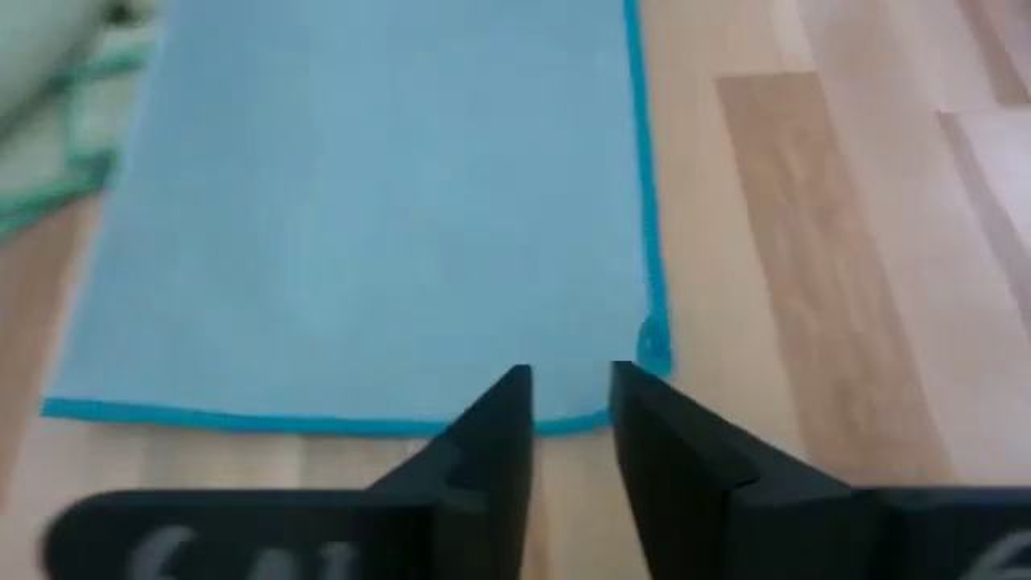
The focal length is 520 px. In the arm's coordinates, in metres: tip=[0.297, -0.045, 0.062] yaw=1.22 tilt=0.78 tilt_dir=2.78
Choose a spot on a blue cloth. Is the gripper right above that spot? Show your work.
Blue cloth: pixel (377, 239)
Spot straight below the gripper: (551, 441)
Gap right in the picture ≈ -0.065 m
Gap up in the picture ≈ 0.076 m
Picture right, in the arm's axes = (cos(yaw), sin(yaw)) = (cos(1.22), sin(1.22)) = (0.344, 0.939)
Picture up, in the arm's axes = (-sin(yaw), cos(yaw)) = (-0.939, 0.344)
Move = gap right × picture right + gap up × picture up = -0.065 × (0.344, 0.939) + 0.076 × (-0.939, 0.344) = (-0.094, -0.035) m
Goal = tip + move = (0.297, -0.045) + (-0.094, -0.035) = (0.203, -0.080) m
Length of the move = √((-0.094)² + (-0.035)²) = 0.100 m
Lined up (within 0.02 m)? 0.100 ≥ 0.02, so no
